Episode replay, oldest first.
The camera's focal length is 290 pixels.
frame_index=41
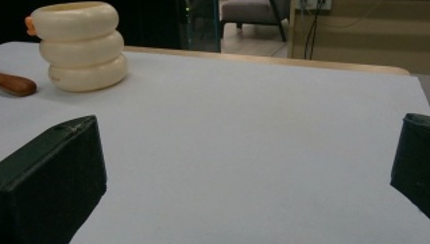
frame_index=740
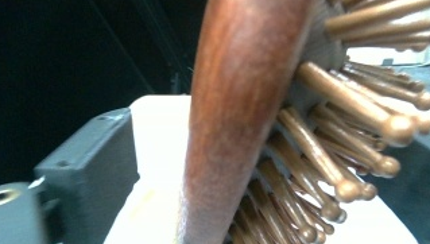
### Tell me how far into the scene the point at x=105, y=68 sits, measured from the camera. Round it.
119 cm

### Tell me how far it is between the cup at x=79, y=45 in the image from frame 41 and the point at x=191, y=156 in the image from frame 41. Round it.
22 cm

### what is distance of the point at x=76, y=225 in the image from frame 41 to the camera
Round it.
8 cm

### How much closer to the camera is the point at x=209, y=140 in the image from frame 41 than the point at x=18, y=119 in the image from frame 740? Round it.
77 cm

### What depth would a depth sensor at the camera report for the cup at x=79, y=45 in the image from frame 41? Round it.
36 cm

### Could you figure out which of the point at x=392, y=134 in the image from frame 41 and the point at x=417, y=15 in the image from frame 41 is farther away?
The point at x=417, y=15 in the image from frame 41

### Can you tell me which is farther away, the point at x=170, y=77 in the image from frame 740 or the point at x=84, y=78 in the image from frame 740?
The point at x=170, y=77 in the image from frame 740

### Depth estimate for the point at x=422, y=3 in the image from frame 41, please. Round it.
123 cm

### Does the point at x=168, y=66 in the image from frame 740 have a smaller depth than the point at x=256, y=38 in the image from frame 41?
Yes

